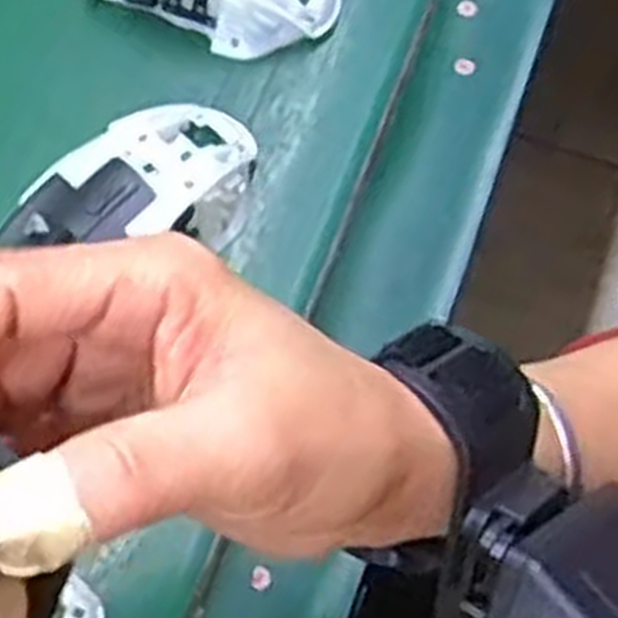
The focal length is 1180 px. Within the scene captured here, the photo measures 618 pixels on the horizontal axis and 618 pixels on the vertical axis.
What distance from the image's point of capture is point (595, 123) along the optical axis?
5.196 ft

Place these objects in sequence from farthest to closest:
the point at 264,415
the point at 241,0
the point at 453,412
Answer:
the point at 241,0, the point at 453,412, the point at 264,415

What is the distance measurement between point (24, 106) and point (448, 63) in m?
0.19

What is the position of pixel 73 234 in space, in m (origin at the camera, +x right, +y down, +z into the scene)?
(-0.090, -0.029, 0.446)

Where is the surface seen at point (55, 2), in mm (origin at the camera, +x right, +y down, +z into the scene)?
(-115, -139, 521)

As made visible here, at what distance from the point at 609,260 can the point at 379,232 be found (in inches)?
32.67

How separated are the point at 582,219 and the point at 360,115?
2.648ft

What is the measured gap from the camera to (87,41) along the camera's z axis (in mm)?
517

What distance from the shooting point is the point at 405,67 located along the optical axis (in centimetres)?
52.7

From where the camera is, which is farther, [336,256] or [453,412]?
[336,256]

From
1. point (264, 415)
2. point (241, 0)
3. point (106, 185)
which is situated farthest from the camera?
point (241, 0)

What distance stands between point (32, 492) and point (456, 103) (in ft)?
1.11

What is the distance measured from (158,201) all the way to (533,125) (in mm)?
1212

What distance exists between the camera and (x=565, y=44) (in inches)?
61.05

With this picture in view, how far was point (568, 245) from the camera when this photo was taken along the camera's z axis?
1.26 metres

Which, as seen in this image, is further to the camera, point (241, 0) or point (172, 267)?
point (241, 0)

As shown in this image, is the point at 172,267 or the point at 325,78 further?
the point at 325,78

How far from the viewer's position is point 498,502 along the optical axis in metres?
0.30

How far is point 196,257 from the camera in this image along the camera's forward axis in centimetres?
26.4

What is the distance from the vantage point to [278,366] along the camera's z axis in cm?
25.6

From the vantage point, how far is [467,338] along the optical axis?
0.32 meters

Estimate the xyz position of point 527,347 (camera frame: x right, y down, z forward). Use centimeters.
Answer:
(22.6, 3.9, 125.4)

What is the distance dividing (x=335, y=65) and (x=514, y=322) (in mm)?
757
